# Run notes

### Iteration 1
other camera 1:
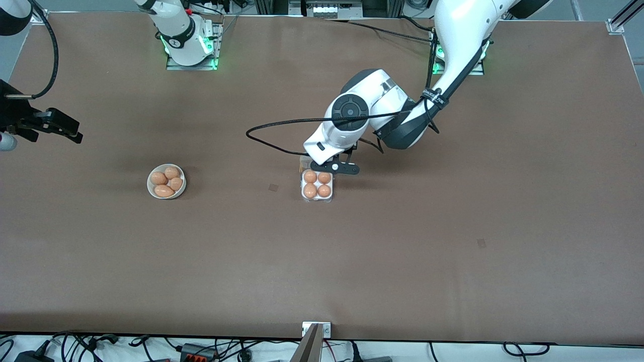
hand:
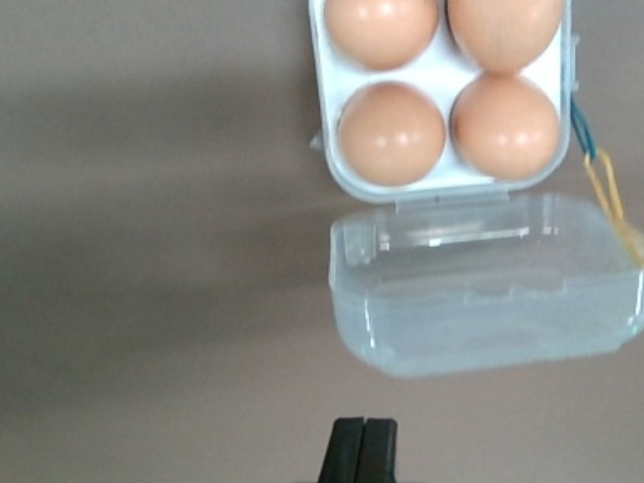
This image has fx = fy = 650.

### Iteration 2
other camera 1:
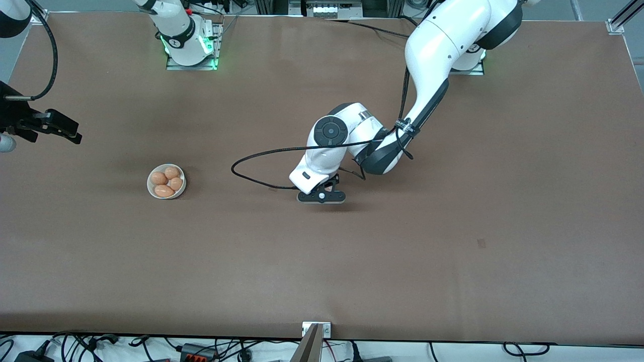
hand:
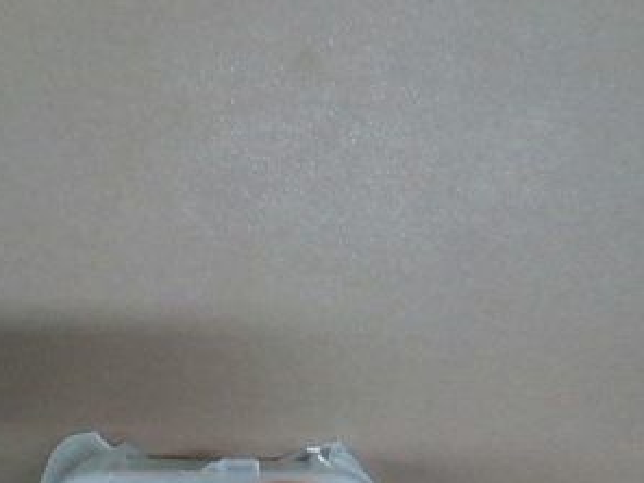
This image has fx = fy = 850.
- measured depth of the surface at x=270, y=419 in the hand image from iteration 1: 0.353 meters.
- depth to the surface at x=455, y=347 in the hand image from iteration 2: 0.249 meters.
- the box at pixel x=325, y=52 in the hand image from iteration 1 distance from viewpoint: 0.249 meters.
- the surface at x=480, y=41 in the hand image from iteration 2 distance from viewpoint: 0.250 meters.
